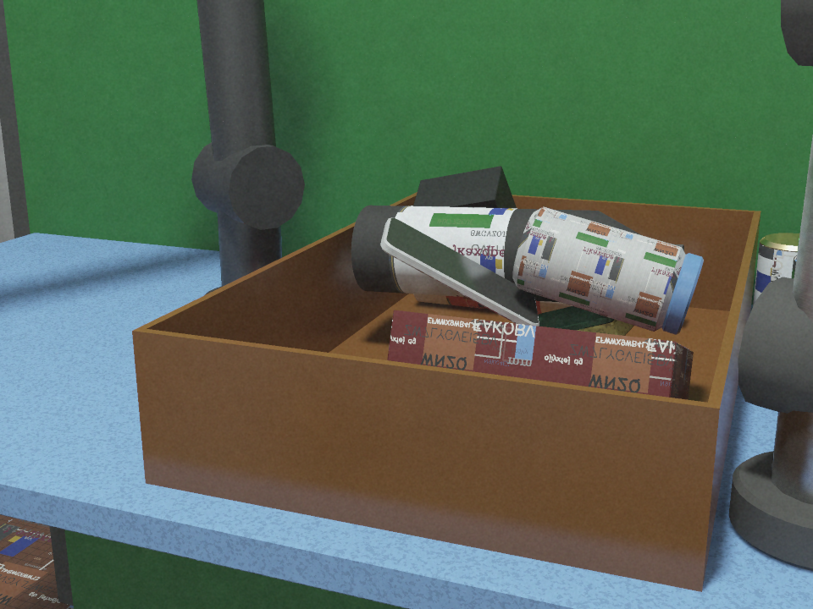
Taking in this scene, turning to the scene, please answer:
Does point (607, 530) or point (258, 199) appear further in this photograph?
point (258, 199)

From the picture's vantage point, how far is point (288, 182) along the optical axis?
1.029 metres

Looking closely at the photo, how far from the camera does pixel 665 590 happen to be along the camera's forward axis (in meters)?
0.599

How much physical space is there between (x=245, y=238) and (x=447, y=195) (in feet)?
0.734

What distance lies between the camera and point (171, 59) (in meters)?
1.375

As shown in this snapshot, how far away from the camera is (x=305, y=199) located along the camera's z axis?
1.357m

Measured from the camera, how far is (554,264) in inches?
31.96

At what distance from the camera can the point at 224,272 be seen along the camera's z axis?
3.483 ft

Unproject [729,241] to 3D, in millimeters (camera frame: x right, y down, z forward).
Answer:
(364, -71, 1113)

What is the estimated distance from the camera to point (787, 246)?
93.4 centimetres

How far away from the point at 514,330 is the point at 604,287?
0.135 m

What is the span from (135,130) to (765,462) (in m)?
1.045

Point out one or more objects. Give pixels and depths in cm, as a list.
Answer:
- phone (458, 272): 83.4 cm

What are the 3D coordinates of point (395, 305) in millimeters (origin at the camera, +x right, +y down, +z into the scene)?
(-13, 1, 1158)

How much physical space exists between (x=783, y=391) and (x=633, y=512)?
0.405ft

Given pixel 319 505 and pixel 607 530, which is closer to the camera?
pixel 607 530

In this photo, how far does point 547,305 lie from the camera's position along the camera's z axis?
1088 mm

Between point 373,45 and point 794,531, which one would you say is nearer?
point 794,531
